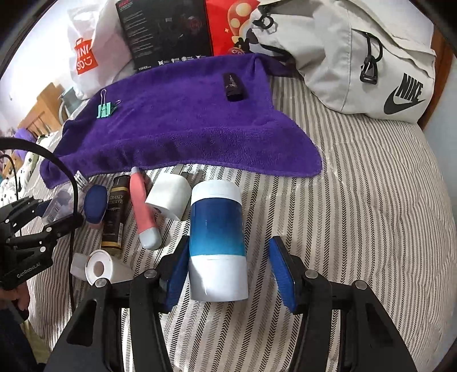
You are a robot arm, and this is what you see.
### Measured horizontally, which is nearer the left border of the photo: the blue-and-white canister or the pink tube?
the pink tube

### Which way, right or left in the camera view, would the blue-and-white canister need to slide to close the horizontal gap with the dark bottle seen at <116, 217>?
left

